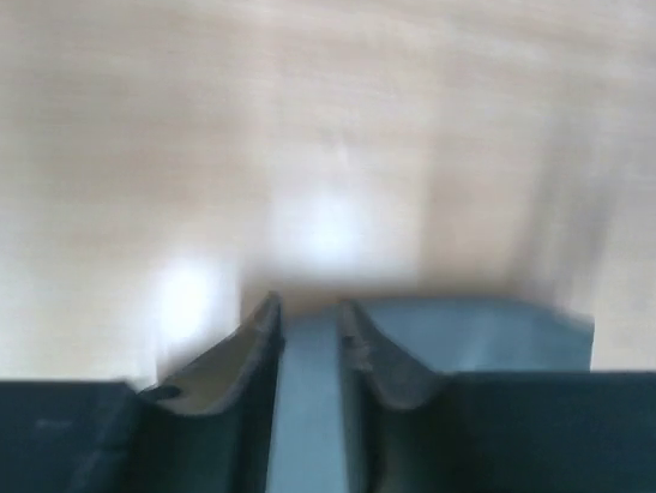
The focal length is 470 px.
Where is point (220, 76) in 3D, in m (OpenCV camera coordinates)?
(-0.049, -0.077, 0.211)

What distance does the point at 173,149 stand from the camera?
0.697 feet

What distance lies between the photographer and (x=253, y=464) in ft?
0.226

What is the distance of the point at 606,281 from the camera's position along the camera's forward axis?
33.3 centimetres

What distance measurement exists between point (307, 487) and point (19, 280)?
7.86 inches

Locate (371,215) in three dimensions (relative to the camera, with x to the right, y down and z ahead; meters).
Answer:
(0.023, -0.017, 0.255)

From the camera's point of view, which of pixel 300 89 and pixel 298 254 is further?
pixel 298 254

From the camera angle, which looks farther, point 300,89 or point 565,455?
point 300,89

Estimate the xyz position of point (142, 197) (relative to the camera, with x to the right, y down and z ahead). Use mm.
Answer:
(-85, -22, 213)

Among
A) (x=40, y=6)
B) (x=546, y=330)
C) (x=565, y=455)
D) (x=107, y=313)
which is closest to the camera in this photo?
(x=565, y=455)

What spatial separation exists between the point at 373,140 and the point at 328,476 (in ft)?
0.670

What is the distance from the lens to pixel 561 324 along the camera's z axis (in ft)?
1.035

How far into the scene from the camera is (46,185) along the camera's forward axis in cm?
19.8

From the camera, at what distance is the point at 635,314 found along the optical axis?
35.3cm

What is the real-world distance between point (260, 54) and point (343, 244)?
10.3 cm

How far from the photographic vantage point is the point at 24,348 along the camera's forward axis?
212mm

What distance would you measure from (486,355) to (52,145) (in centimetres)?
25.4

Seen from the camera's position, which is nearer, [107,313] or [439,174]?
[107,313]

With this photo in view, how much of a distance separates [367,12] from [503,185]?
127mm

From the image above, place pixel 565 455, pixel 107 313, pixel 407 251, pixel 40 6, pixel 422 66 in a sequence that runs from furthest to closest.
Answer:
pixel 407 251, pixel 422 66, pixel 107 313, pixel 40 6, pixel 565 455

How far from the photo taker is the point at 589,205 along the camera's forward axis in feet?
1.012

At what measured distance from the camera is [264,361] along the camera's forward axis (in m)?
0.091

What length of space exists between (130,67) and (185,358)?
14.0 centimetres
